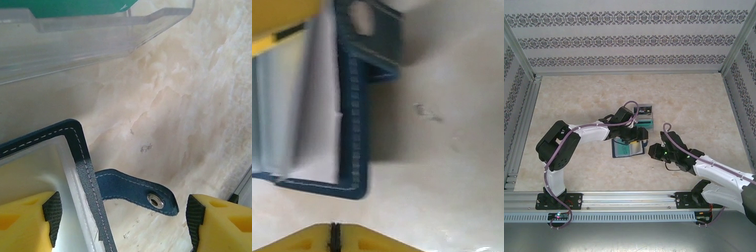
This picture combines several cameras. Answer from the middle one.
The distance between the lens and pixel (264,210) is 19.8 cm.
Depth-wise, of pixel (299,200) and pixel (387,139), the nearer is pixel (387,139).
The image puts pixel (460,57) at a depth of 14.0 cm.
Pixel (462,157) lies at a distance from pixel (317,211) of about 7.3 cm.
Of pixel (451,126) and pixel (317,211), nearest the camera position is pixel (451,126).
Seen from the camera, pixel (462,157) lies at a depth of 14.2 cm.
